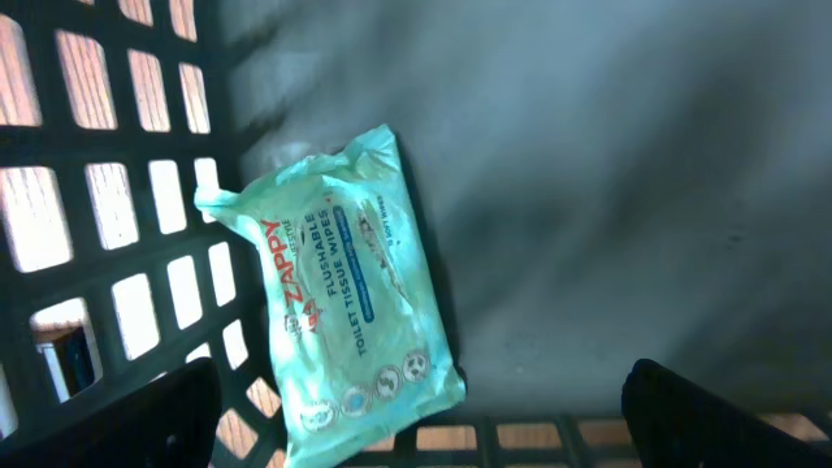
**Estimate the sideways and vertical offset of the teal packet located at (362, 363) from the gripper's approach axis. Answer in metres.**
left 0.022 and down 0.050

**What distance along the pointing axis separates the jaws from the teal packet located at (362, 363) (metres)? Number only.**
0.060

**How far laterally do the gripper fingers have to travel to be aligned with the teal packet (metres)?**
left 0.022

